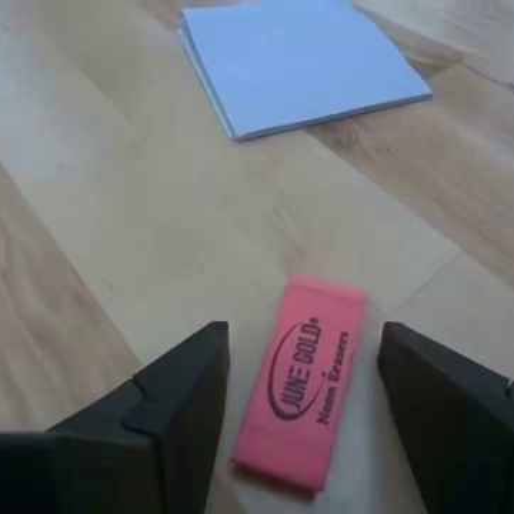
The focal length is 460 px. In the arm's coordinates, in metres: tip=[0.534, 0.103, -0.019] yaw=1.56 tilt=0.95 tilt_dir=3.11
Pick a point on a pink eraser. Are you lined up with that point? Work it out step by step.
Pink eraser: pixel (307, 386)
Where the gripper would land if it went straight down: (307, 337)
Gap right in the image ≈ -0.002 m
Gap up in the image ≈ -0.014 m
Image right, in the arm's axes = (cos(yaw), sin(yaw)) = (cos(1.56), sin(1.56)) = (0.011, 1.000)
Image up, in the arm's axes = (-sin(yaw), cos(yaw)) = (-1.000, 0.011)
Move = gap right * image right + gap up * image up = -0.002 * (0.011, 1.000) + (-0.014) * (-1.000, 0.011) = (0.014, -0.002) m
Target = tip + move = (0.534, 0.103) + (0.014, -0.002) = (0.548, 0.101) m
Distance to move = sqrt(0.014^2 + (-0.002)^2) = 0.014 m
Lined up (within 0.02 m)? 0.014 < 0.02, so yes
